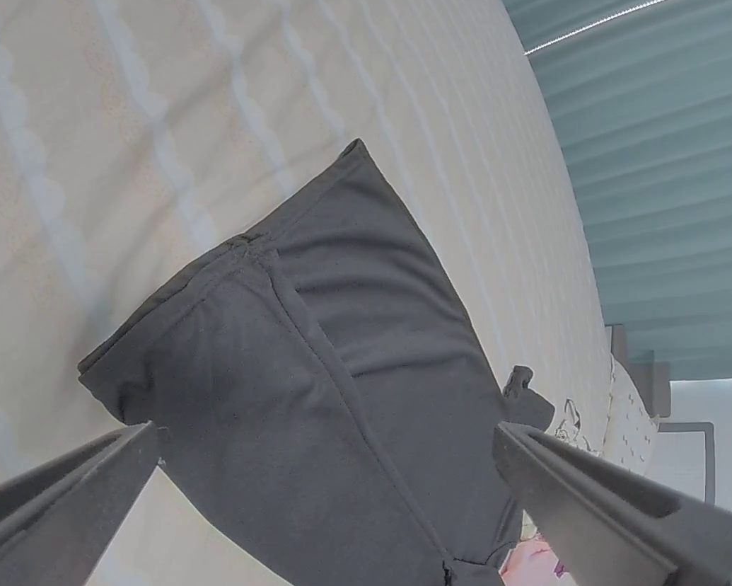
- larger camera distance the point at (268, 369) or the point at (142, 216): point at (268, 369)
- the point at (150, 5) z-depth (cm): 17.6
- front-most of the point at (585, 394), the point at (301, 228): point at (301, 228)
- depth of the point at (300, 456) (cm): 23.8
